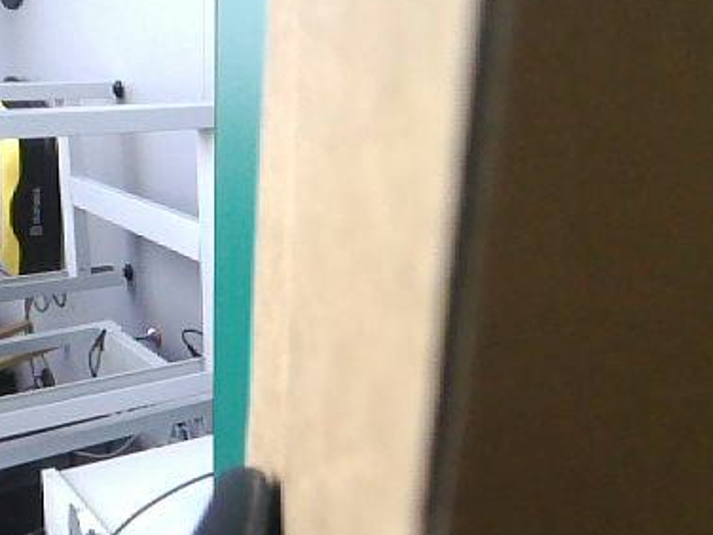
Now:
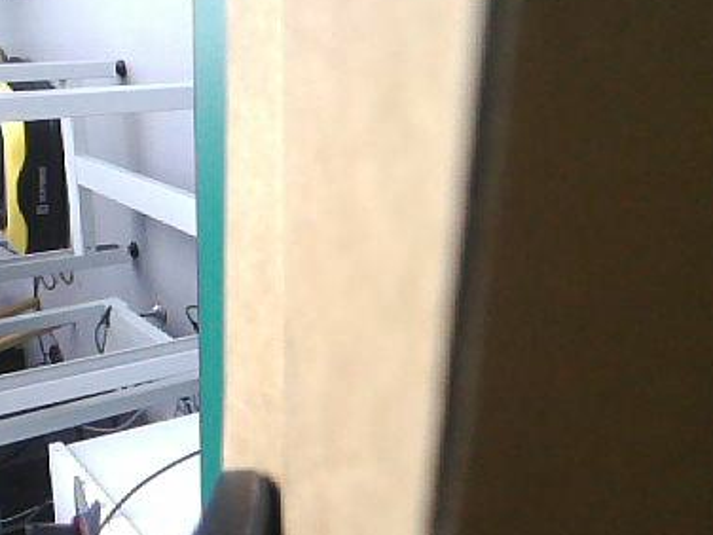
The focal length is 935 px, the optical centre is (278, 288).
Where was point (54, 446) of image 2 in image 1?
[46, 473]
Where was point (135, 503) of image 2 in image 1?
[131, 533]
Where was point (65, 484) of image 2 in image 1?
[58, 512]
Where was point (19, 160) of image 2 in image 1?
[14, 180]
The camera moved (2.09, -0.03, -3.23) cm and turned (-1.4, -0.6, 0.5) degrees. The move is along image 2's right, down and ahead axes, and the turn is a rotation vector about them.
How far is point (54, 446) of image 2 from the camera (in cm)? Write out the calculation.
Match in image 1: (46, 473)
Lens distortion: small
With the camera's turn undone = (46, 473) rotated by (1.4, 0.6, -0.5) degrees = (59, 451)
Parallax in x = 59 − 54 = 5 px, too small to triangulate
Estimated depth ≈ 174.8 cm
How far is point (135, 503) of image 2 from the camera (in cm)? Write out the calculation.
Match in image 1: (131, 533)
Lens distortion: small
With the camera's turn undone = (131, 533) rotated by (1.4, 0.6, -0.5) degrees = (144, 510)
Parallax in x = 144 − 135 = 9 px, too small to triangulate
Estimated depth ≈ 148.5 cm
